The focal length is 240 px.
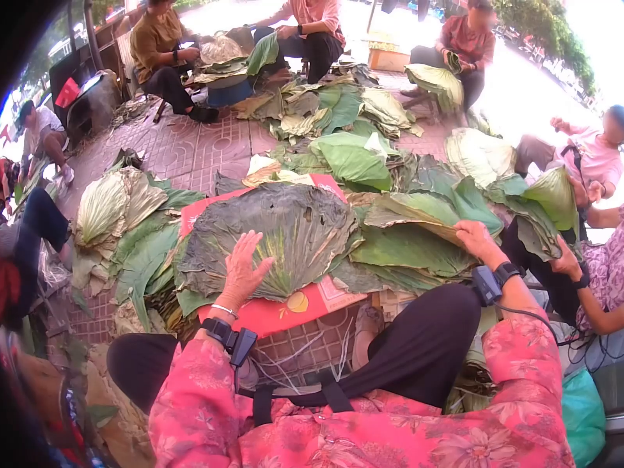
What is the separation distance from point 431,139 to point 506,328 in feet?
4.016

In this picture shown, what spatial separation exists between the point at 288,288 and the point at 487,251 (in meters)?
0.410

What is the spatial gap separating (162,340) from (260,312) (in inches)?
11.79

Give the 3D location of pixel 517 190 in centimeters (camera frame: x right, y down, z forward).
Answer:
(57.1, -13.1, 48.4)

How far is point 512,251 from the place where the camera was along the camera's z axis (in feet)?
1.851

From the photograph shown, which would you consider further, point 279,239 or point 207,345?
point 279,239

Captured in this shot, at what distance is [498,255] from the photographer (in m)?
0.345

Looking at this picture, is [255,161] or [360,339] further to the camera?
[255,161]

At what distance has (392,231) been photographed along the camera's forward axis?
603 mm

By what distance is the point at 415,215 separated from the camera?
501mm

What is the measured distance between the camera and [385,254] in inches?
21.67

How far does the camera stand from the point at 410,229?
0.607 meters

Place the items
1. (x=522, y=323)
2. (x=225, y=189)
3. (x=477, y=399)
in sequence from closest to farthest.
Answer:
1. (x=522, y=323)
2. (x=477, y=399)
3. (x=225, y=189)

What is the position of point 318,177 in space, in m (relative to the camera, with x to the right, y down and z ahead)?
(0.017, -0.170, 0.716)

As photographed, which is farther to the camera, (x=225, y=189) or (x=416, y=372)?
(x=225, y=189)

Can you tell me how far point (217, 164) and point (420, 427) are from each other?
3.784 feet

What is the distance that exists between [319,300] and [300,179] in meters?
0.357

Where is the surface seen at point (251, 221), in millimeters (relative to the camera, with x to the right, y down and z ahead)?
(-148, -30, 571)

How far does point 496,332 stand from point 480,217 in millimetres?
769

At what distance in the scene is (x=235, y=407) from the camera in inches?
11.14

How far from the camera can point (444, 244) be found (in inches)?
22.50

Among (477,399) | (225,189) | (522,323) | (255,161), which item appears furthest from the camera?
(255,161)

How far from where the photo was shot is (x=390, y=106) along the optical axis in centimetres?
120.8
